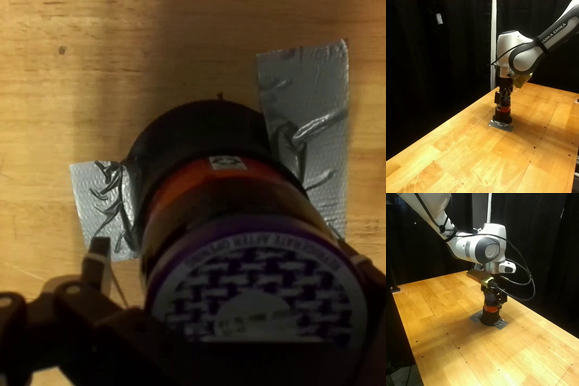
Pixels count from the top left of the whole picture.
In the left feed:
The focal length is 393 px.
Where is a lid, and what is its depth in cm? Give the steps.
Location: (259, 279)
Edges: (152, 276), (360, 283)
Span in the image = √((360 − 152)² + (283 − 276)²) = 208 px
Physical span ≈ 6.0 cm
Distance from the camera = focal length × physical span / span in the image = 393 × 6.0 / 208 = 11.3 cm
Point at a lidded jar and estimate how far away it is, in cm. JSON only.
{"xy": [241, 206], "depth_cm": 12.5}
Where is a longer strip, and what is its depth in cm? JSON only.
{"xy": [314, 91], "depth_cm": 21.9}
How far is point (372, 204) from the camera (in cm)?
24.0
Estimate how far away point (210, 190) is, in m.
0.139
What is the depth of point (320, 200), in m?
0.240
